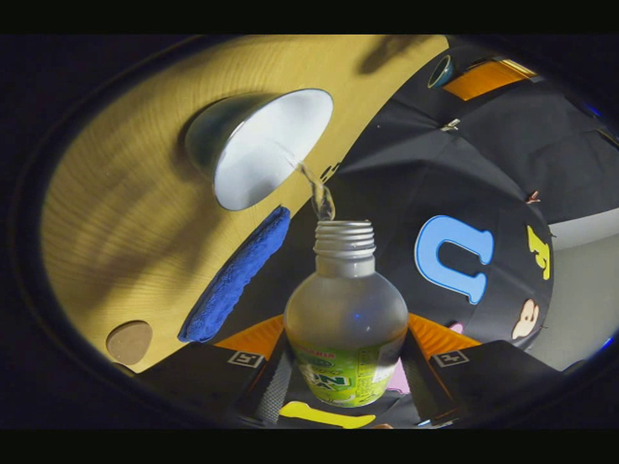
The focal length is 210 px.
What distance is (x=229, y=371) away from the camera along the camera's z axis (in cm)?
6.1

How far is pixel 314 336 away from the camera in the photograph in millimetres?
85

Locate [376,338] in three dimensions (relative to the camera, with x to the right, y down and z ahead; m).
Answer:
(0.029, 0.053, 0.080)

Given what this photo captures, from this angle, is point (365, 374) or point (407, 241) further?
point (407, 241)

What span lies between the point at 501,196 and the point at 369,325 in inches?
32.08

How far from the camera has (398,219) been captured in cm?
59.3

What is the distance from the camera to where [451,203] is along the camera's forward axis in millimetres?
565

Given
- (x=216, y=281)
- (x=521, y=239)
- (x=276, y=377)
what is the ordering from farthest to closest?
(x=521, y=239)
(x=216, y=281)
(x=276, y=377)

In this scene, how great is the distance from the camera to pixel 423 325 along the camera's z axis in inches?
3.83

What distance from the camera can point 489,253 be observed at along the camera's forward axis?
1.691ft

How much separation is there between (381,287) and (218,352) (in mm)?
86

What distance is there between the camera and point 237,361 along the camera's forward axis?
70 mm

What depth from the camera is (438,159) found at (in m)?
0.585

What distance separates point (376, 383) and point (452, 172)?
2.407 feet

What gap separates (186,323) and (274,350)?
0.224 metres

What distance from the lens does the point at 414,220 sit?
58.3 centimetres

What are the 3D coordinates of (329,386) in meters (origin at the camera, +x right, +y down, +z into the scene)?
(0.007, 0.100, 0.090)

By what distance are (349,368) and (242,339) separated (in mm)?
59

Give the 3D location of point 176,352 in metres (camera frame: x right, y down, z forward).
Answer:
(-0.066, 0.060, 0.068)

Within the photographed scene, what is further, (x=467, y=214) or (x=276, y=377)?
(x=467, y=214)

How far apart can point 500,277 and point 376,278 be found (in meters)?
0.735

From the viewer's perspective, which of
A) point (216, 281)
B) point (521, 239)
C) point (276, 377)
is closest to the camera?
point (276, 377)

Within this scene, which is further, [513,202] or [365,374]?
[513,202]
